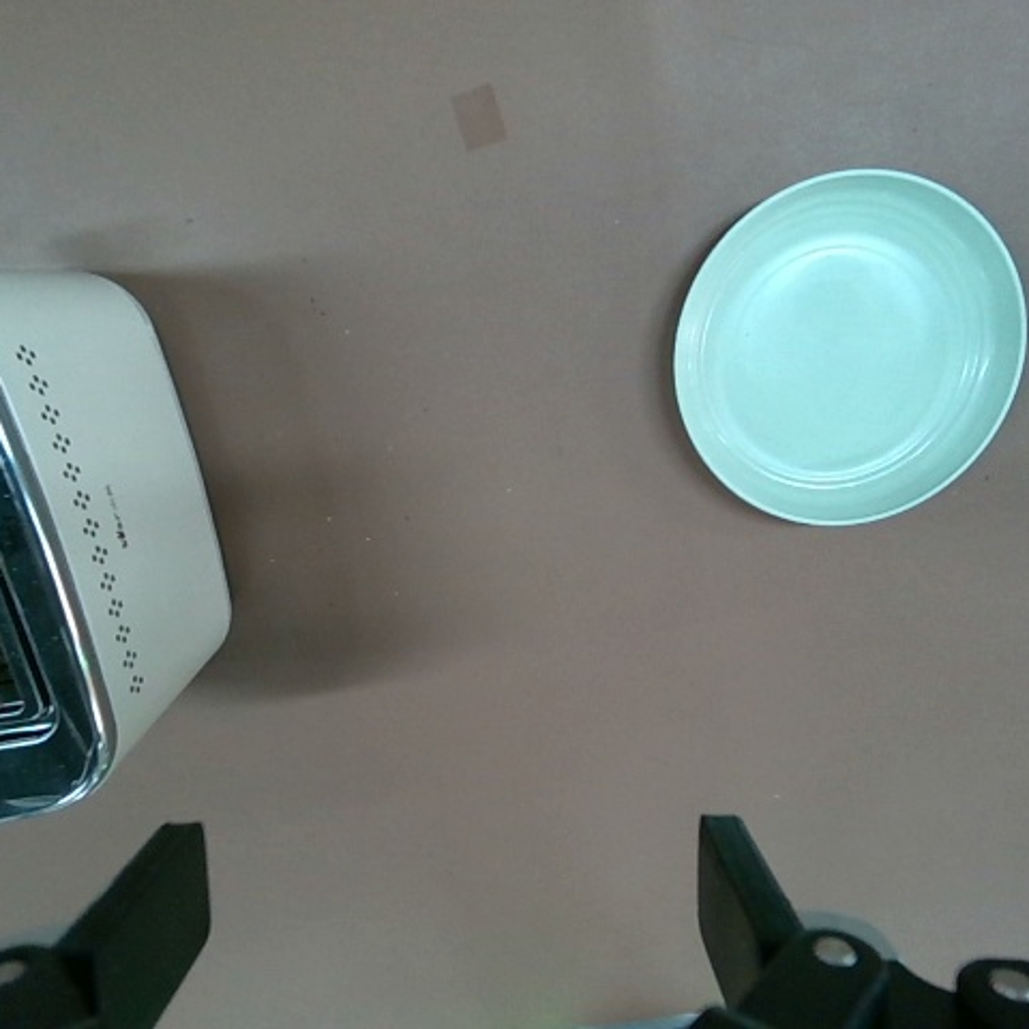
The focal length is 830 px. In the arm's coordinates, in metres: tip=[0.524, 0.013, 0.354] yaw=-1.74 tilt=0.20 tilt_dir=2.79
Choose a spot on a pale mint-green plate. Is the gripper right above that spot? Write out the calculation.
Pale mint-green plate: pixel (854, 331)
Going straight down, the gripper lands at: (513, 459)
Offset right in the picture ≈ 0.200 m
Offset up in the picture ≈ 0.075 m
Picture right, in the arm's axes = (cos(yaw), sin(yaw)) = (cos(-1.74), sin(-1.74)) = (-0.168, -0.986)
Picture up, in the arm's axes = (-sin(yaw), cos(yaw)) = (0.986, -0.168)
Move = offset right * picture right + offset up * picture up = 0.200 * (-0.168, -0.986) + 0.075 * (0.986, -0.168) = (0.040, -0.210) m
Target = tip + move = (0.524, 0.013) + (0.040, -0.210) = (0.564, -0.197) m
Length of the move = sqrt(0.040^2 + (-0.210)^2) = 0.214 m
Lined up (within 0.02 m)? 0.214 >= 0.02, so no
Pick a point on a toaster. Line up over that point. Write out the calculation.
Toaster: pixel (24, 584)
Going straight down, the gripper lands at: (513, 459)
Offset right in the picture ≈ -0.201 m
Offset up in the picture ≈ -0.012 m
Picture right, in the arm's axes = (cos(yaw), sin(yaw)) = (cos(-1.74), sin(-1.74)) = (-0.168, -0.986)
Picture up, in the arm's axes = (-sin(yaw), cos(yaw)) = (0.986, -0.168)
Move = offset right * picture right + offset up * picture up = -0.201 * (-0.168, -0.986) + (-0.012) * (0.986, -0.168) = (0.022, 0.200) m
Target = tip + move = (0.524, 0.013) + (0.022, 0.200) = (0.546, 0.213) m
Length of the move = sqrt(0.022^2 + 0.200^2) = 0.201 m
Lined up before moving (within 0.02 m)? 0.201 >= 0.02, so no
